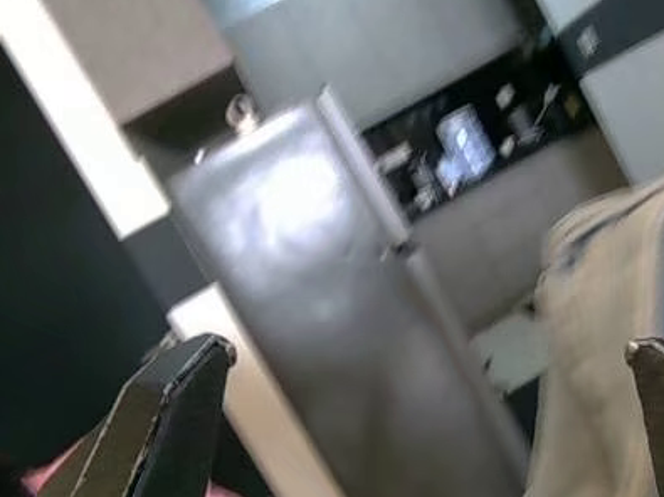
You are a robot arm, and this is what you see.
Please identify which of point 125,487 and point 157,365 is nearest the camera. point 125,487
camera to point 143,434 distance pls roughly 0.079m
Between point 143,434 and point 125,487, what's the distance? roughly 0.007m
